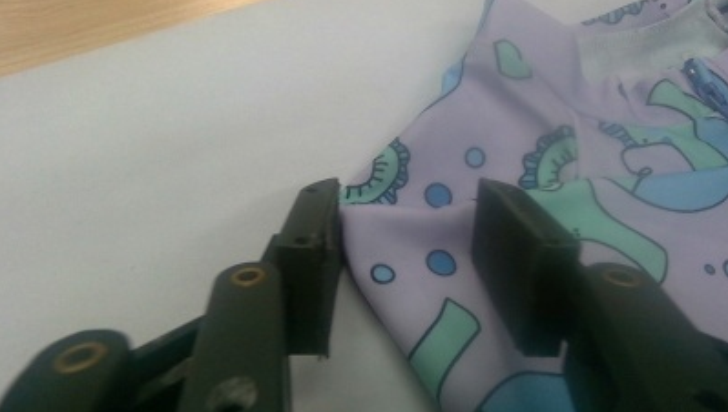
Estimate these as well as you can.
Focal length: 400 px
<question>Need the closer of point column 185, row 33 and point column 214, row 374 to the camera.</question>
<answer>Point column 214, row 374</answer>
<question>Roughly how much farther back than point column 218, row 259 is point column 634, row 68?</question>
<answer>Approx. 0.033 m</answer>
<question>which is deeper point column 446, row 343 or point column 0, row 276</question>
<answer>Point column 0, row 276</answer>
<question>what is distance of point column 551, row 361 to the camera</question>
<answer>Approx. 0.078 m</answer>
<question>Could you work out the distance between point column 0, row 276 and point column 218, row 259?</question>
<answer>Approx. 0.055 m</answer>
